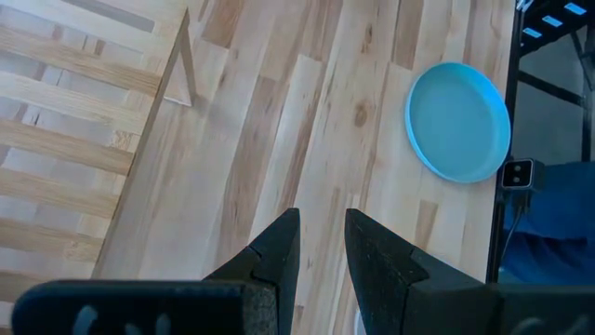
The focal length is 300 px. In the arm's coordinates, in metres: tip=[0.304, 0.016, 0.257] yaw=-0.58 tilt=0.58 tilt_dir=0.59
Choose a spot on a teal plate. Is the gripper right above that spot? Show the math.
Teal plate: pixel (457, 121)
Spot straight below the gripper: (253, 225)
Gap right in the picture ~ 0.316 m
Gap up in the picture ~ 0.159 m
Picture right, in the arm's axes = (cos(yaw), sin(yaw)) = (cos(-0.58), sin(-0.58)) = (0.836, -0.548)
Picture up, in the arm's axes = (-sin(yaw), cos(yaw)) = (0.548, 0.836)
Move = gap right * picture right + gap up * picture up = 0.316 * (0.836, -0.548) + 0.159 * (0.548, 0.836) = (0.351, -0.040) m
New position = tip + move = (0.304, 0.016) + (0.351, -0.040) = (0.655, -0.024) m
Distance to move = sqrt(0.351**2 + (-0.040)**2) = 0.353 m
Lined up (within 0.02 m)? 0.353 >= 0.02, so no
